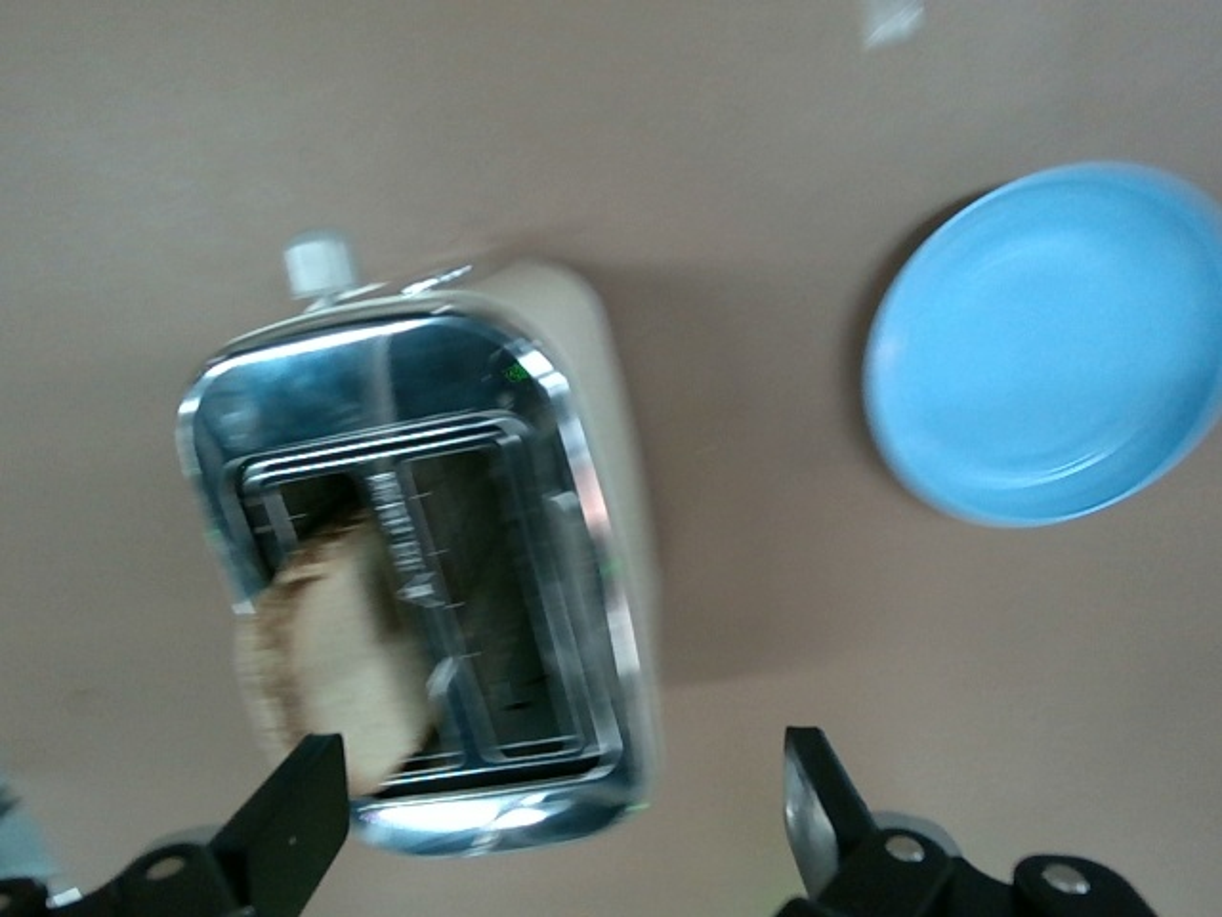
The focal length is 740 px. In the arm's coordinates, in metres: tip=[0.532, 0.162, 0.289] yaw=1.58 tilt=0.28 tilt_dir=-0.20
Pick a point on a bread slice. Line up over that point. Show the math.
Bread slice: at (333, 660)
Going straight down, the gripper lands at: (607, 514)
Offset right in the picture ≈ -0.100 m
Offset up in the picture ≈ -0.044 m
Picture right, in the arm's axes = (cos(yaw), sin(yaw)) = (cos(1.58), sin(1.58)) = (-0.009, 1.000)
Picture up, in the arm's axes = (-sin(yaw), cos(yaw)) = (-1.000, -0.009)
Move = offset right × picture right + offset up × picture up = -0.100 × (-0.009, 1.000) + (-0.044) × (-1.000, -0.009) = (0.045, -0.100) m
New position = tip + move = (0.532, 0.162) + (0.045, -0.100) = (0.577, 0.062) m
Length of the move = √(0.045² + (-0.100)²) = 0.110 m
Lined up before the move (within 0.02 m)? 0.110 ≥ 0.02, so no
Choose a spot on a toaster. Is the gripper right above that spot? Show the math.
Toaster: at (447, 402)
Going straight down, the gripper lands at: (607, 514)
Offset right in the picture ≈ -0.056 m
Offset up in the picture ≈ 0.047 m
Picture right, in the arm's axes = (cos(yaw), sin(yaw)) = (cos(1.58), sin(1.58)) = (-0.009, 1.000)
Picture up, in the arm's axes = (-sin(yaw), cos(yaw)) = (-1.000, -0.009)
Move = offset right × picture right + offset up × picture up = -0.056 × (-0.009, 1.000) + 0.047 × (-1.000, -0.009) = (-0.046, -0.056) m
New position = tip + move = (0.532, 0.162) + (-0.046, -0.056) = (0.486, 0.106) m
Length of the move = √((-0.046)² + (-0.056)²) = 0.072 m
Lined up (within 0.02 m)? 0.072 ≥ 0.02, so no
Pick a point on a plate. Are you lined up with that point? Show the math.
Plate: at (1041, 381)
Going straight down, the gripper lands at: (607, 514)
Offset right in the picture ≈ 0.238 m
Offset up in the picture ≈ 0.008 m
Picture right, in the arm's axes = (cos(yaw), sin(yaw)) = (cos(1.58), sin(1.58)) = (-0.009, 1.000)
Picture up, in the arm's axes = (-sin(yaw), cos(yaw)) = (-1.000, -0.009)
Move = offset right × picture right + offset up × picture up = 0.238 × (-0.009, 1.000) + 0.008 × (-1.000, -0.009) = (-0.010, 0.238) m
New position = tip + move = (0.532, 0.162) + (-0.010, 0.238) = (0.522, 0.400) m
Length of the move = √((-0.010)² + 0.238²) = 0.238 m
Lined up (within 0.02 m)? 0.238 ≥ 0.02, so no
